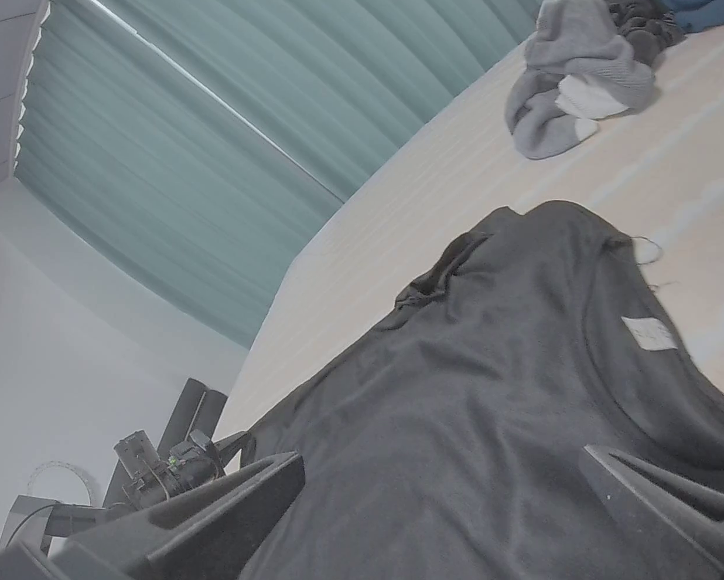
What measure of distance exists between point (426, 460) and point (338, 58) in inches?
62.53

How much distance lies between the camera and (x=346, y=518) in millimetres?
226

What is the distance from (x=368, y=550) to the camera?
0.614 feet

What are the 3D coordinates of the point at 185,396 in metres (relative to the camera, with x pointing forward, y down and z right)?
(2.123, 0.766, -1.357)

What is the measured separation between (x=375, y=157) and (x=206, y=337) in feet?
6.515

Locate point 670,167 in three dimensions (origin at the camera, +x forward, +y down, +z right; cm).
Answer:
(14.9, -10.3, 23.2)

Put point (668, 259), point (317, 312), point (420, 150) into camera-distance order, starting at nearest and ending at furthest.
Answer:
point (668, 259)
point (317, 312)
point (420, 150)

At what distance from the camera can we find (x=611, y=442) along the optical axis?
105mm

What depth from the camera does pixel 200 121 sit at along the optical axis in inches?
58.41

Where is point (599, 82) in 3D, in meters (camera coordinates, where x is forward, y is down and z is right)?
(0.220, -0.229, 0.236)

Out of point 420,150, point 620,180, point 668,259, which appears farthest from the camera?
point 420,150

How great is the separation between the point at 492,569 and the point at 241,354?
9.055ft

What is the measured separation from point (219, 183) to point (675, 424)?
201.2 cm

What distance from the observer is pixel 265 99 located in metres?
1.391

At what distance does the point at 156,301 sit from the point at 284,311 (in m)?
1.973

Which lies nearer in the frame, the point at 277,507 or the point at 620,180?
the point at 277,507

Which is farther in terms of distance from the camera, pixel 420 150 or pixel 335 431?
pixel 420 150

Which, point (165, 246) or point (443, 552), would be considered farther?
point (165, 246)

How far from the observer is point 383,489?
0.699 feet

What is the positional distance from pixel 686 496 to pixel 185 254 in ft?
7.998

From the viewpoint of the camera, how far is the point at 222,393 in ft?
7.573

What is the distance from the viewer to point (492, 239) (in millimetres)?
252

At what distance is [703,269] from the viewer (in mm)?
103
